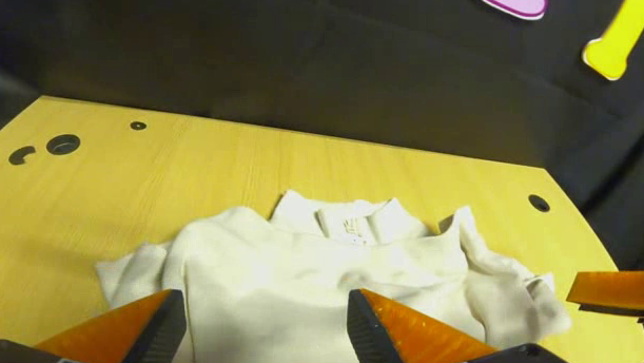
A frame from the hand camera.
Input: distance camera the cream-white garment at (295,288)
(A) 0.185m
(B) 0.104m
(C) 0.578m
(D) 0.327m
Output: D
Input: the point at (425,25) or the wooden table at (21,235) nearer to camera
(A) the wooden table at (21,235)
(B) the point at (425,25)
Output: A
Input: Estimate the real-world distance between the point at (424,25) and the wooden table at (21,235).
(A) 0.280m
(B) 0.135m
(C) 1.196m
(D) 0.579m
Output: D
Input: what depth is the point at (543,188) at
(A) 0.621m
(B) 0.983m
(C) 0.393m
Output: A
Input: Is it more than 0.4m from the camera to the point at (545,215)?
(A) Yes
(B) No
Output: A
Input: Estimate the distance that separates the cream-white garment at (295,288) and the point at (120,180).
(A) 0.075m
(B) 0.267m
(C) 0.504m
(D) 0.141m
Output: B
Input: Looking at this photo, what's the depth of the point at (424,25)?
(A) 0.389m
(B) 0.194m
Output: A
